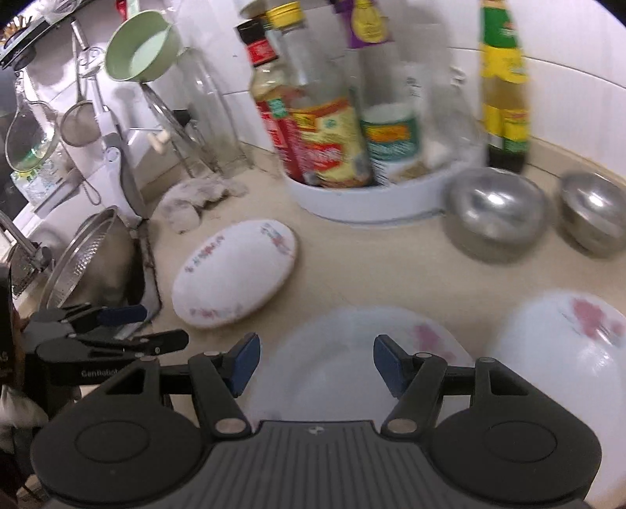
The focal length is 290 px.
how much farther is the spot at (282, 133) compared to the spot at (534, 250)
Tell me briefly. The spot at (282, 133) is 7.2 cm farther back.
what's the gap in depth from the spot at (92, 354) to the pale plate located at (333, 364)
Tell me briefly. 8.6 cm.
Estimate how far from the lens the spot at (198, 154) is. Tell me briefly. It's roughly 48.1 cm from the lens.
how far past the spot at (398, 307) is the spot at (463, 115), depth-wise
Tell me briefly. I'd say 7.2 cm.
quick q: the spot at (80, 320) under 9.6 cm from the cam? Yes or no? no
